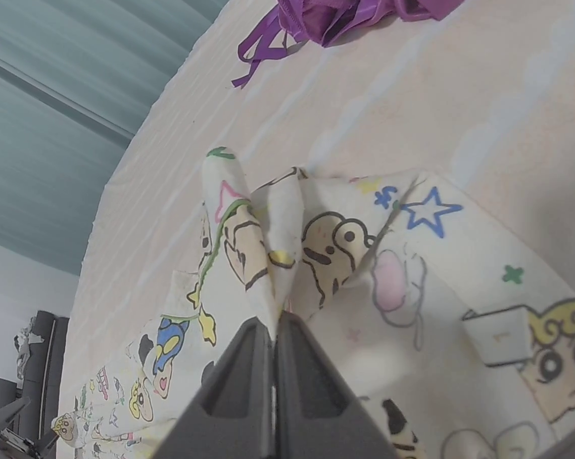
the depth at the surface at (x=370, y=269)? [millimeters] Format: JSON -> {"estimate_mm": 112}
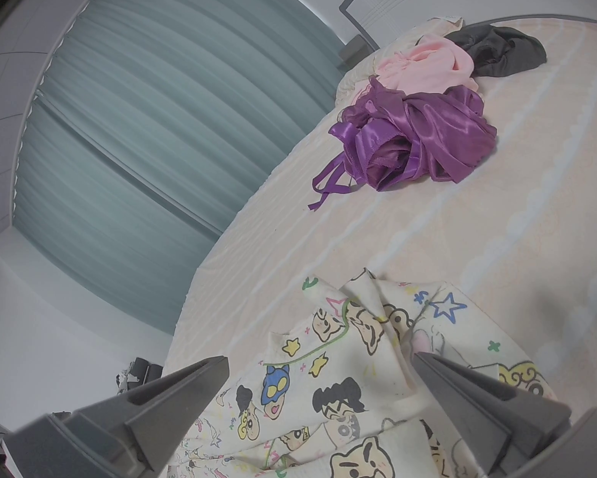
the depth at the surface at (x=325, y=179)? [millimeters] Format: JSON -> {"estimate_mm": 398}
